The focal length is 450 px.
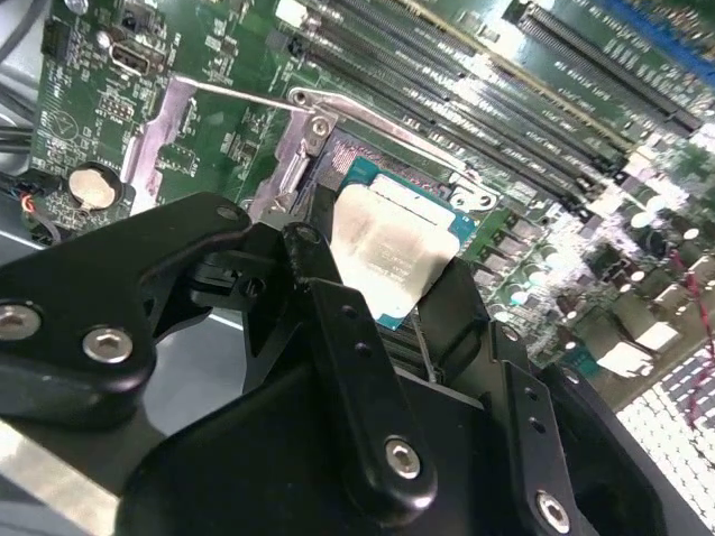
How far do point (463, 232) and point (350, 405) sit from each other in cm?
9.2

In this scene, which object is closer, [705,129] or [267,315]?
[267,315]

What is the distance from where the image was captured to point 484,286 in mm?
232

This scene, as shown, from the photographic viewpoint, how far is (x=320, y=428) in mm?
72

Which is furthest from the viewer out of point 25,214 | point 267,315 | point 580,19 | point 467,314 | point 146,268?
point 25,214

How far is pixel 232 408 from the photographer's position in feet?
0.226

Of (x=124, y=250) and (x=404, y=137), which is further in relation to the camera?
(x=404, y=137)

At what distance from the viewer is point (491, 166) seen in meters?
0.197

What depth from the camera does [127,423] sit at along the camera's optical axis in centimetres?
6.4

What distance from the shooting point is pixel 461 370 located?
12.1 centimetres

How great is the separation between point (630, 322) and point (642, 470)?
15.4cm

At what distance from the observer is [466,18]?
166mm

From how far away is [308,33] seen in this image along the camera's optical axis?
163 millimetres

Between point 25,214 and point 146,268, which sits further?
point 25,214

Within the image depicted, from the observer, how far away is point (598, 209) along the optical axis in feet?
0.630

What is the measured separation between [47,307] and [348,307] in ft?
0.167

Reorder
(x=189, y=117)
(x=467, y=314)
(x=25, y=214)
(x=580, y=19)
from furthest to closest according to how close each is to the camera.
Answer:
1. (x=25, y=214)
2. (x=189, y=117)
3. (x=580, y=19)
4. (x=467, y=314)

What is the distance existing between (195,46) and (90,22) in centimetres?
4.0

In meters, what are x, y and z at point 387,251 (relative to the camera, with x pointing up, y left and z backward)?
(0.005, -0.010, -0.149)

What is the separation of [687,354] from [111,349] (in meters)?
0.244

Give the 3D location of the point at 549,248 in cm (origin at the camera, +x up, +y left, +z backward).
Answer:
(1.0, -9.4, -21.7)

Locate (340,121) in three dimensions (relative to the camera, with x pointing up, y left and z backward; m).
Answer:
(0.061, 0.007, -0.185)

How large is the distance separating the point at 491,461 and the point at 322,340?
0.126 feet
